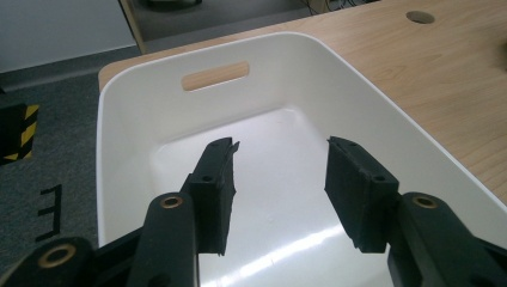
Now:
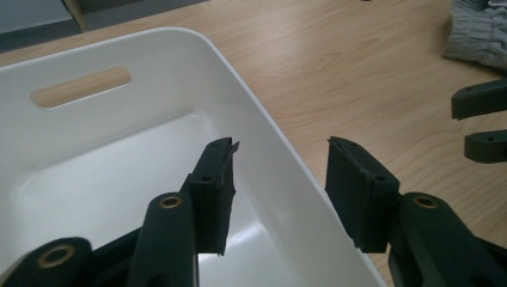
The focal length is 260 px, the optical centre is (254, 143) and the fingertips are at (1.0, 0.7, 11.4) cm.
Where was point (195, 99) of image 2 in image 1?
[290, 96]
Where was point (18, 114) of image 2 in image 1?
[168, 93]
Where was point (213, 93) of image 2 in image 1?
[311, 88]
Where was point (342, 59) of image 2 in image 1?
[409, 70]
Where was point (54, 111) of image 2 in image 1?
[190, 94]
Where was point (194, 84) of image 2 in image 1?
[292, 81]
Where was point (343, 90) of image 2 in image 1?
[414, 95]
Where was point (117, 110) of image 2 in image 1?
[231, 99]
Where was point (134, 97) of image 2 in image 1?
[246, 88]
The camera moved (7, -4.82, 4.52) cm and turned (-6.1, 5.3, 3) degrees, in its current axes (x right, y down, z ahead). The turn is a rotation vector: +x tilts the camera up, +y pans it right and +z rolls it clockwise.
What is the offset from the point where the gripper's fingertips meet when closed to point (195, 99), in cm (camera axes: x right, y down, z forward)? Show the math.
Same point in image 1: (290, 96)
Lens distortion: small
With the camera's turn undone = (290, 96) rotated by (6.1, -5.3, -3) degrees = (263, 66)
Disparity in x = 263 - 195 = 68 px
Pixels from centre = 263 - 254 = 9 px
Depth = (focal length * move right - pixels from centre * move ahead) / disparity = (260 * 7 - 9 * 4.52) / 68 = (1820 - 40.68) / 68 = 1779.32 / 68 = 26.2 cm
Right of the camera = (x - centre x) * depth / focal length = (195 - 254) * 26.2 / 260 = -5.9 cm
Down from the camera = (y - centre y) * depth / focal length = (99 - 143) * 26.2 / 260 = -4.4 cm
From the fingertips = (right, down, depth) - fingertips = (-5.9, -4.4, 26.2) - (1.0, 0.7, 11.4) = (-6.9, -5.1, 14.8) cm
Would closing now pinch that exact spot? no
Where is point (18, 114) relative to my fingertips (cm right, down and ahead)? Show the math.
Same point in image 1: (168, 93)
Lens distortion: small
With the camera's turn undone = (168, 93) rotated by (6.1, -5.3, -3) degrees = (134, 67)
Disparity in x = 134 - 18 = 116 px
Pixels from centre = 134 - 254 = -120 px
Depth = (focal length * move right - pixels from centre * move ahead) / disparity = (260 * 7 - (-120) * 4.52) / 116 = (1820 - (-542.4)) / 116 = 2362.4 / 116 = 20.4 cm
Right of the camera ~ -18.7 cm
Down from the camera ~ -2.3 cm
From the fingertips = (right, down, depth) - fingertips = (-18.7, -2.3, 20.4) - (1.0, 0.7, 11.4) = (-19.7, -3.0, 9.0) cm
Would closing now pinch that exact spot? no
